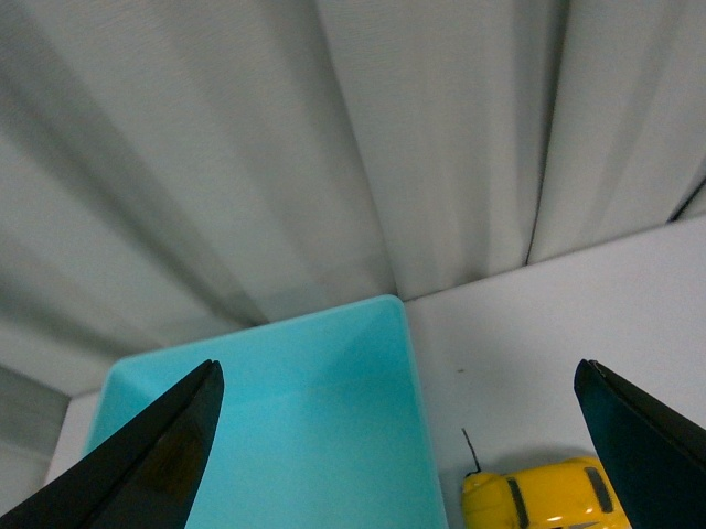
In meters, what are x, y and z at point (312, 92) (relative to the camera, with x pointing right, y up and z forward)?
(-0.023, 0.104, 0.256)

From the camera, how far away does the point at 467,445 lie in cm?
33.8

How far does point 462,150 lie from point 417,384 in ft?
0.517

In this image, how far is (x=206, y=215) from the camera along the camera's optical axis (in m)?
0.303

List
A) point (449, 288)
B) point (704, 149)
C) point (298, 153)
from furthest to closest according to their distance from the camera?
point (449, 288) > point (704, 149) > point (298, 153)

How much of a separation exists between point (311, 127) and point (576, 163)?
0.191m

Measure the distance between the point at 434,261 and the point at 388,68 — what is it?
0.191 meters

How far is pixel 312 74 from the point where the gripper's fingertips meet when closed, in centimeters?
20.0

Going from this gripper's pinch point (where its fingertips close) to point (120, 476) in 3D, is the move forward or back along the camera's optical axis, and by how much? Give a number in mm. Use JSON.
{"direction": "back", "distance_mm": 37}

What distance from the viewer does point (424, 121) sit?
27.1cm

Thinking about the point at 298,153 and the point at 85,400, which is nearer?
the point at 298,153

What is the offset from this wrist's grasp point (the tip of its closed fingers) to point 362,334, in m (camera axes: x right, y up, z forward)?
(-0.001, -0.027, 0.236)

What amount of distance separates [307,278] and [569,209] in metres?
0.225

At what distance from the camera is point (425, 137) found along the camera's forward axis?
28.1 centimetres

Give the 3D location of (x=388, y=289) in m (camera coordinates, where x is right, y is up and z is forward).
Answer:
(0.035, -0.018, 0.425)

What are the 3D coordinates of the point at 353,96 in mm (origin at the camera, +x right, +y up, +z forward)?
(1, 98, 247)

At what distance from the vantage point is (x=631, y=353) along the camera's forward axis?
349mm

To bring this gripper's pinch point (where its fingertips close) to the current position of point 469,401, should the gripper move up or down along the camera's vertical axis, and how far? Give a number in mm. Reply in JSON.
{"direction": "down", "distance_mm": 85}

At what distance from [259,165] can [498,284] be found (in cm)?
25.3

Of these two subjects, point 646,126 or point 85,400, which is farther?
point 85,400

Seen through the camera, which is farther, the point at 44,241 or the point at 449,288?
the point at 449,288

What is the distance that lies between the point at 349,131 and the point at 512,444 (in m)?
0.257

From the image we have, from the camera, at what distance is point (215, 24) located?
0.700ft

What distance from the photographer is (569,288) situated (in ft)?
1.302

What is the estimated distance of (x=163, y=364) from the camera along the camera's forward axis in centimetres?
34.7

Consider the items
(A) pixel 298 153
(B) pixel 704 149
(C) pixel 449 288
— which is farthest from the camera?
(C) pixel 449 288

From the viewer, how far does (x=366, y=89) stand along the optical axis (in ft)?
0.806
